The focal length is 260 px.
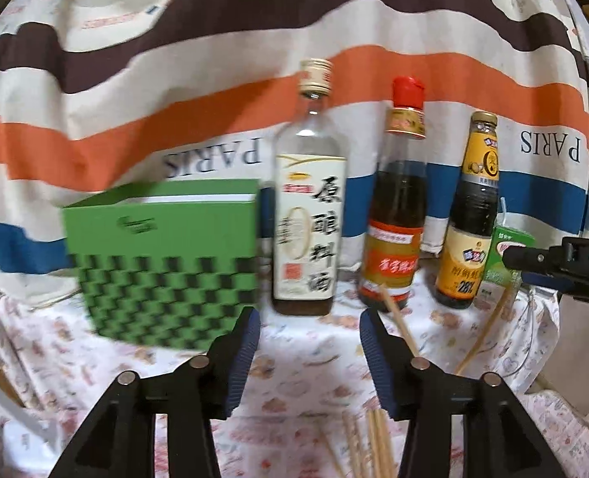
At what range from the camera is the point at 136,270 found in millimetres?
171

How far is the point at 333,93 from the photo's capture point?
0.753ft

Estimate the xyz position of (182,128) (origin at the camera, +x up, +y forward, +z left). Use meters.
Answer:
(0.121, 0.243, 0.124)

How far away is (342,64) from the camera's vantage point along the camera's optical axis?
0.709 feet

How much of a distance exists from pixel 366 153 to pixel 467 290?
0.204 meters

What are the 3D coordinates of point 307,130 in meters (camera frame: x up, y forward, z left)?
(0.095, 0.209, -0.010)

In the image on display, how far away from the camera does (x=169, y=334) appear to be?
0.636 feet

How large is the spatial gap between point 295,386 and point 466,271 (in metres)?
0.240

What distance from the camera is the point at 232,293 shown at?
0.609 ft

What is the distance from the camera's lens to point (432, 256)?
357 mm

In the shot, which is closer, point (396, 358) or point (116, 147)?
point (396, 358)

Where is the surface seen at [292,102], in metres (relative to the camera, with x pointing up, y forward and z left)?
(0.161, 0.273, 0.004)

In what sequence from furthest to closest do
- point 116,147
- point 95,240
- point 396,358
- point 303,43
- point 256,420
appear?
point 256,420
point 303,43
point 116,147
point 95,240
point 396,358

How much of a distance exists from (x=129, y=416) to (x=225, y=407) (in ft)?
0.100

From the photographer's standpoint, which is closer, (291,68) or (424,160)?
(424,160)

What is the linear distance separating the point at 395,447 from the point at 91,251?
38.0 centimetres

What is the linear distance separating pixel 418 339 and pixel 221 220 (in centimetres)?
24.3

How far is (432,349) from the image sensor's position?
263 mm

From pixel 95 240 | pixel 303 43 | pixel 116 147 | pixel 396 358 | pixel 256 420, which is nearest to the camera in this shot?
pixel 396 358

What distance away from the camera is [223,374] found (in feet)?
0.245

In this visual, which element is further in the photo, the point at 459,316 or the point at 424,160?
the point at 459,316

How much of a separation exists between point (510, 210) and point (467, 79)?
0.208 m

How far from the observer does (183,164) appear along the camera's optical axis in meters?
0.287
